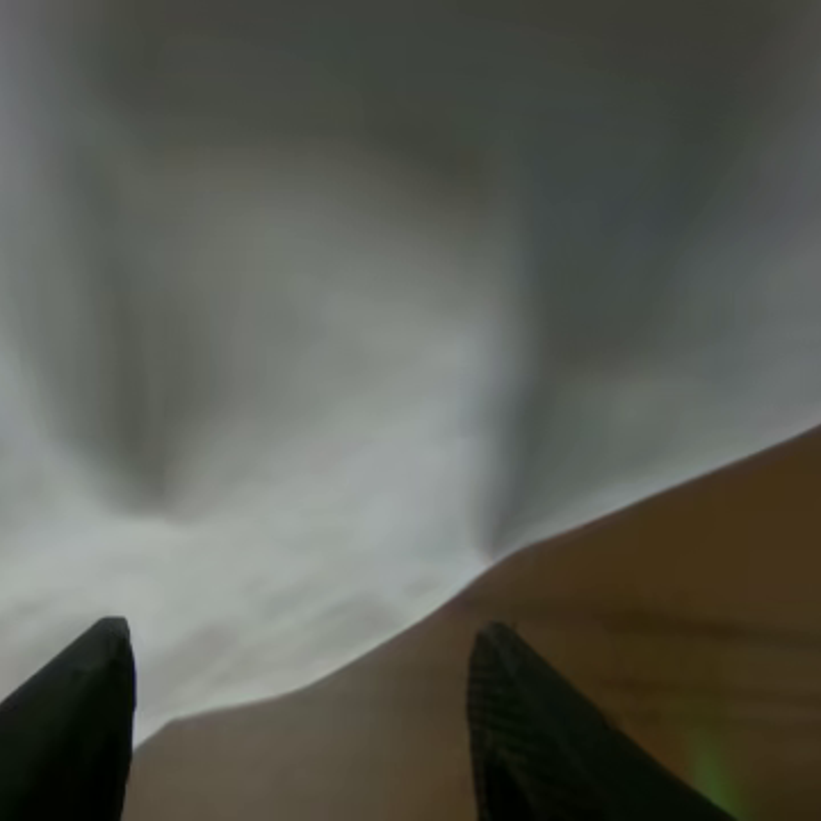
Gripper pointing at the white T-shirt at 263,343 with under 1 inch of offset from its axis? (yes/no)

No.

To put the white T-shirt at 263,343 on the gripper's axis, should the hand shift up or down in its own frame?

Up.

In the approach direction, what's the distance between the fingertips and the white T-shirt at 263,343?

0.015 metres.

